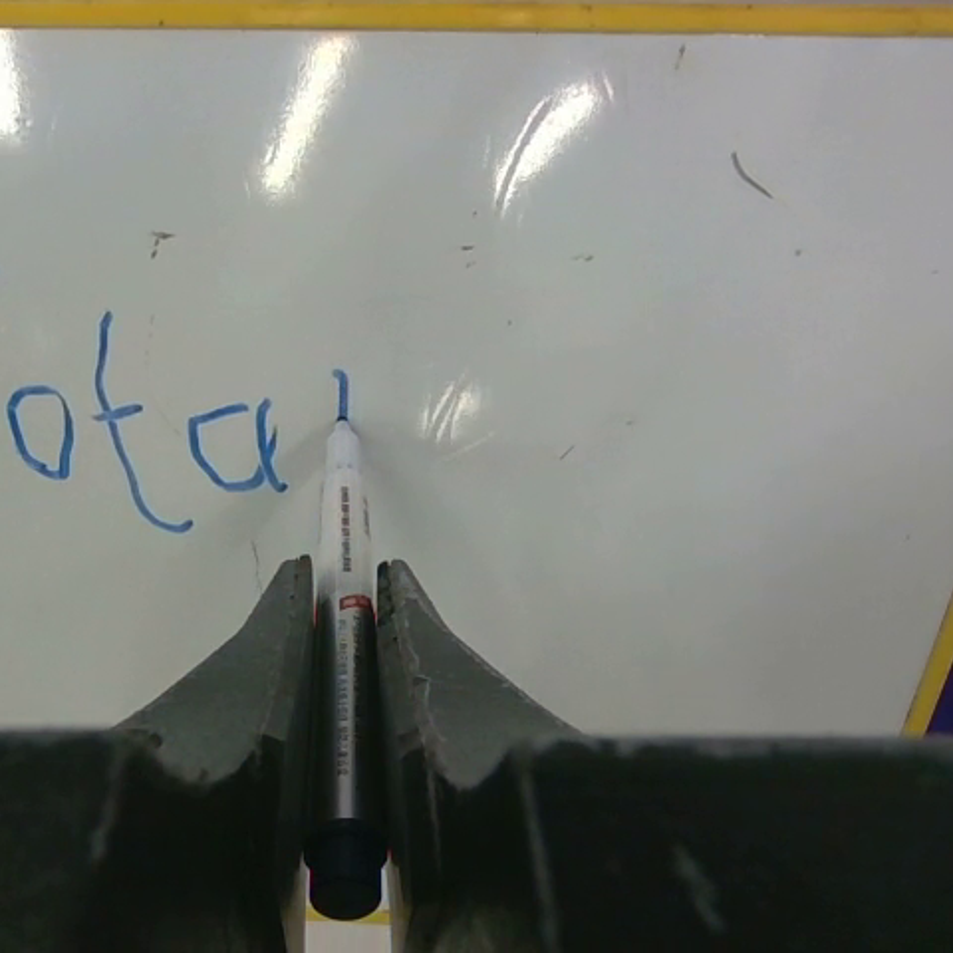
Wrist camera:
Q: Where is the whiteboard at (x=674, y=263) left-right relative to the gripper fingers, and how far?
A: Right 7.8 cm
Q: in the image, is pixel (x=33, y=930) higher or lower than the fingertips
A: Lower
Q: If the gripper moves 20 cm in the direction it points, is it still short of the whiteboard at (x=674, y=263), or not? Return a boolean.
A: False
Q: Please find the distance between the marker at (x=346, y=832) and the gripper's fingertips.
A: About 6.0 cm
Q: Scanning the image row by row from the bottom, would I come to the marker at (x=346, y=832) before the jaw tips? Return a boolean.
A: True
